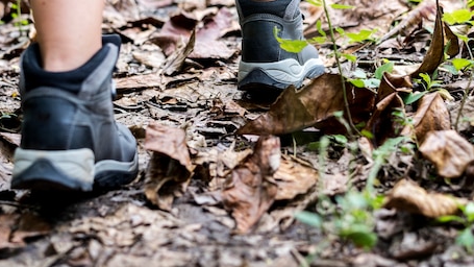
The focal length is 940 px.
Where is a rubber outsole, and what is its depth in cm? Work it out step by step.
Pixel: (69, 170)
Edge pixels: (14, 169), (136, 173)
Size in the image = √((136 - 14)² + (173 - 169)²) = 122 px
Real size ≈ 12.0 cm
Distance from the camera = focal length × real size / size in the image = 940 × 12.0 / 122 = 92.5 cm
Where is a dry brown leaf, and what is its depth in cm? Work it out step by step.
Pixel: (310, 106)
Edge pixels: (239, 129), (371, 91)
Size in the image = √((371 - 239)² + (129 - 91)²) = 137 px
Real size ≈ 15.6 cm
Distance from the camera = focal length × real size / size in the image = 940 × 15.6 / 137 = 107.0 cm
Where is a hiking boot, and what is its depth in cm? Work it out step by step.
Pixel: (72, 128)
Edge pixels: (76, 190), (103, 37)
Size in the image = √((103 - 76)² + (190 - 37)²) = 155 px
Real size ≈ 15.4 cm
Distance from the camera = focal length × real size / size in the image = 940 × 15.4 / 155 = 93.4 cm
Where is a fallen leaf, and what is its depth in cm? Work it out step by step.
Pixel: (253, 185)
Edge pixels: (235, 229), (272, 137)
Size in the image = √((272 - 235)² + (229 - 137)²) = 99 px
Real size ≈ 10.2 cm
Distance from the camera = focal length × real size / size in the image = 940 × 10.2 / 99 = 96.8 cm
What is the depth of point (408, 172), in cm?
96.6
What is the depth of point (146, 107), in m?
1.24
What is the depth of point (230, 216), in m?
0.94
